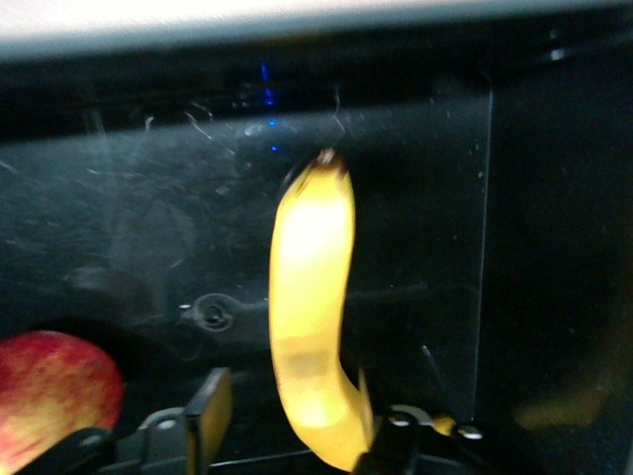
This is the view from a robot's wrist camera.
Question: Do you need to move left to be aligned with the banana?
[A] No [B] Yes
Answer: [A] No

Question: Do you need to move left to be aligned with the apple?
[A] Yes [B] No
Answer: [A] Yes

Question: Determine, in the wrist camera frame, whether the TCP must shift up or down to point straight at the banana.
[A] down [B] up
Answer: [A] down

